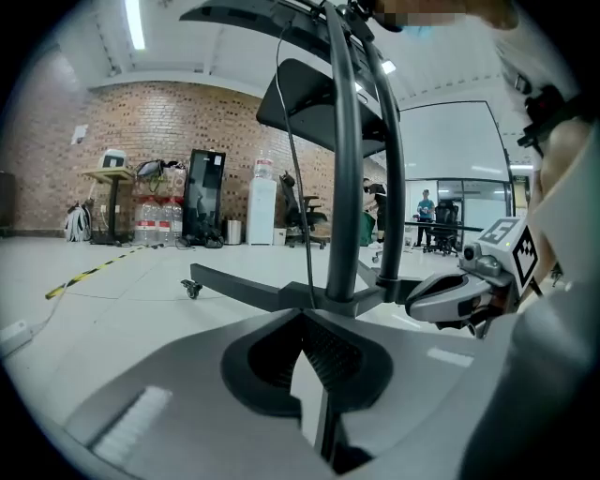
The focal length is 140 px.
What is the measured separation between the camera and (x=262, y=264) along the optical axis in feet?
2.883

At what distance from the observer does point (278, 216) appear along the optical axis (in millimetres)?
2155

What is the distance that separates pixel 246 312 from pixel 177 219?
4.573 ft

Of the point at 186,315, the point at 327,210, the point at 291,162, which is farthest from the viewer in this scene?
the point at 327,210

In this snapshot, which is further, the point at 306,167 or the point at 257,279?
the point at 306,167

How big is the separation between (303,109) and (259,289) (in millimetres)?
483

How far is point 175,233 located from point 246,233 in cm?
87.2

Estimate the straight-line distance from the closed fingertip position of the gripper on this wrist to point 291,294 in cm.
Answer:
15.9

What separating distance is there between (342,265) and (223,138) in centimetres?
231.1

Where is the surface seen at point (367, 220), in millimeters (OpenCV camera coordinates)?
(1245, -366, 2428)

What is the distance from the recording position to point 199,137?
1.425 metres

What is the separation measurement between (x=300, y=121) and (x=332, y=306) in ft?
1.719

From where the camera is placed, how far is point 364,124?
0.342 metres

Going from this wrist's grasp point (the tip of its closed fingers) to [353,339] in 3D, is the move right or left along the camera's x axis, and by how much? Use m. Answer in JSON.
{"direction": "right", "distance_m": 0.018}

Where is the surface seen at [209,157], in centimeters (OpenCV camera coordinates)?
(-95.6, -89.0, 124.7)

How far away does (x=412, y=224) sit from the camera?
1.118 meters

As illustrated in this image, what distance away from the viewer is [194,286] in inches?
14.56

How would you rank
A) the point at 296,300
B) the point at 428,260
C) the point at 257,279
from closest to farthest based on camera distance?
the point at 296,300 → the point at 257,279 → the point at 428,260

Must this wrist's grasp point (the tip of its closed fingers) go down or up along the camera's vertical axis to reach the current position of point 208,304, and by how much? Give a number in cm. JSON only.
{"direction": "down", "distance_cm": 13.9}

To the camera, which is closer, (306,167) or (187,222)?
(187,222)

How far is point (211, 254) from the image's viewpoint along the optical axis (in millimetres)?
1004

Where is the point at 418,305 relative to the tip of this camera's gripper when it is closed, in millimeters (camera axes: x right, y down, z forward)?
(127, 19, 14)

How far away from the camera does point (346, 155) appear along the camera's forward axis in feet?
0.651

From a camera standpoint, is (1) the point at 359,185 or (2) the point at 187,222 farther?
(2) the point at 187,222

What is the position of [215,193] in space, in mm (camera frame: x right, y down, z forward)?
(-892, -505, 1346)

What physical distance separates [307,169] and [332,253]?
8.331ft

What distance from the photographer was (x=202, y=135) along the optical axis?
144.6cm
